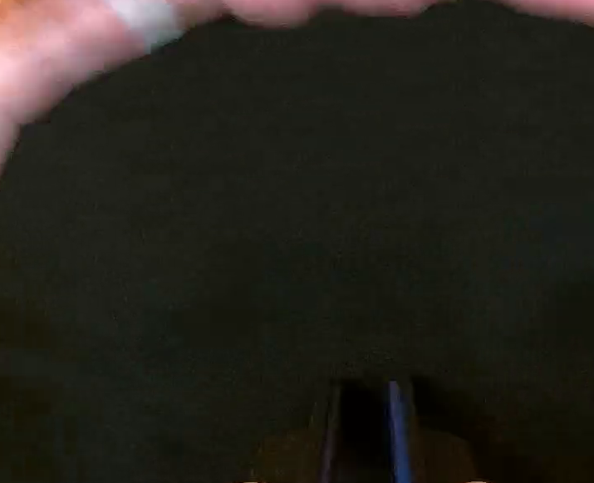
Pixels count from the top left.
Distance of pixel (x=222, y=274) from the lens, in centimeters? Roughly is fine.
15 cm

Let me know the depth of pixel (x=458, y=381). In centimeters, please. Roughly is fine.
12 cm

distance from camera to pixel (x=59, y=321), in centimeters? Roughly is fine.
17 cm

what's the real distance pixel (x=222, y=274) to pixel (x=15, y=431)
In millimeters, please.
96 mm

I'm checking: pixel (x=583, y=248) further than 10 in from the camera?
No

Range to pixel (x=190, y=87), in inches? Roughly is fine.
8 in

